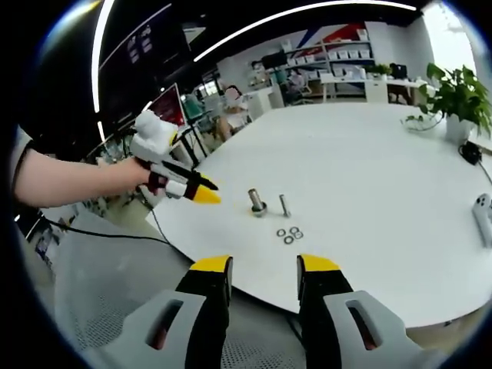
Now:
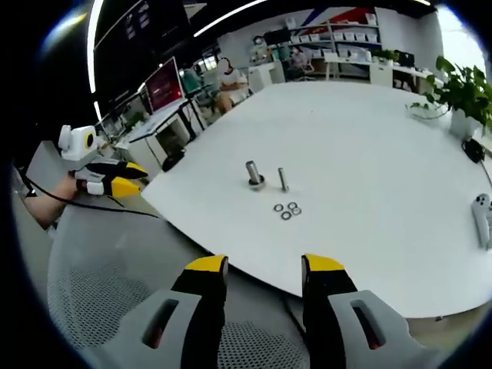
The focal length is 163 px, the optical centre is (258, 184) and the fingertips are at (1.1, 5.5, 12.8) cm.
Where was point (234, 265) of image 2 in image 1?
[238, 288]
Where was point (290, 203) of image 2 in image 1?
[292, 228]
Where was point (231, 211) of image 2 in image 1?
[235, 237]
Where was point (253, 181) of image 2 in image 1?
[255, 208]
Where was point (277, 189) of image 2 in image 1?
[279, 215]
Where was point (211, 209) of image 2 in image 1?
[214, 235]
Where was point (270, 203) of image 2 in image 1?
[272, 228]
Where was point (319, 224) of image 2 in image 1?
[321, 246]
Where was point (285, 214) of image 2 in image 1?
[288, 239]
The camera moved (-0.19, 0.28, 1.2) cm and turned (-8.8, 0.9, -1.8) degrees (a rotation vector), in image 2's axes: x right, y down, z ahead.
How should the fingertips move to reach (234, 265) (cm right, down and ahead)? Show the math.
Match in image 1: (238, 288)
Lens distortion: too large to triangulate
Estimated depth ≈ 25.0 cm
Right of the camera ≈ -4.1 cm
Down from the camera ≈ 13.8 cm
From the fingertips = (right, down, depth) - fingertips = (-4.1, 13.8, 25.0) - (1.1, 5.5, 12.8) = (-5.2, 8.3, 12.2) cm
If I closed now, would that point be between the fingertips? no
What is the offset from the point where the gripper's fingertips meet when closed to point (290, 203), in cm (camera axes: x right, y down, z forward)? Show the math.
Match in image 1: (292, 228)
Lens distortion: small
Corrected for the turn = (292, 228) rotated by (8.8, -0.9, 1.8) degrees = (287, 203)
Shift in x = 287 - 290 = -3 px, too small to triangulate
Estimated depth ≈ 30.9 cm
Right of the camera = (x - centre x) · depth / focal length = (290 - 258) · 30.9 / 163 = 6.1 cm
Down from the camera = (y - centre y) · depth / focal length = (203 - 184) · 30.9 / 163 = 3.6 cm
From the fingertips = (right, down, depth) - fingertips = (6.1, 3.6, 30.9) - (1.1, 5.5, 12.8) = (5.0, -1.9, 18.1) cm
If I closed now, would that point be between the fingertips? no
